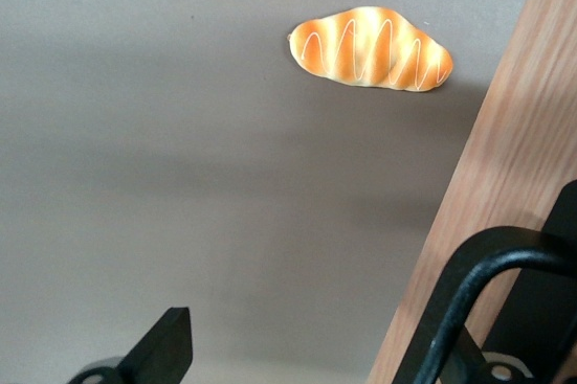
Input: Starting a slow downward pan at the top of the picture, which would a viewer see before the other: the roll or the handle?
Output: the roll
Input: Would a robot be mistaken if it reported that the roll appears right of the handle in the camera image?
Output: yes
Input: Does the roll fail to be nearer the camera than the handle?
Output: yes
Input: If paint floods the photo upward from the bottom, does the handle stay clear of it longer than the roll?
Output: no
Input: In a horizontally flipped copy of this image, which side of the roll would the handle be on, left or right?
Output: left
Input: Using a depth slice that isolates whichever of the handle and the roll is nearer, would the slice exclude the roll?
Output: yes
